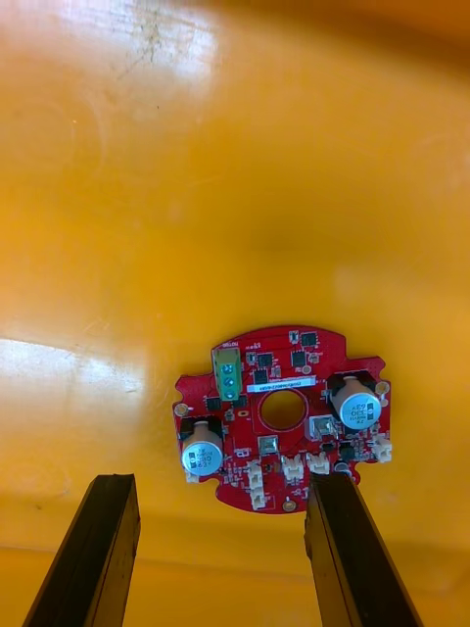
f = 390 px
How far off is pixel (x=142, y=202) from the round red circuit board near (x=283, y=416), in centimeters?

10.5 centimeters or so.

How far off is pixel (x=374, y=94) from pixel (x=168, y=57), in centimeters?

6.5 centimeters or so.

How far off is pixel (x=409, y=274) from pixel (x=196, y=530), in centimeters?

16.7 centimeters or so.

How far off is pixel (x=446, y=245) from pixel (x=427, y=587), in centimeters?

22.2 centimeters or so.

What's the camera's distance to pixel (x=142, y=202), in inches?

Estimated at 5.2 inches.

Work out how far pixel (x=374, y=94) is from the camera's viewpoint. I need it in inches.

It's about 4.7 inches away.

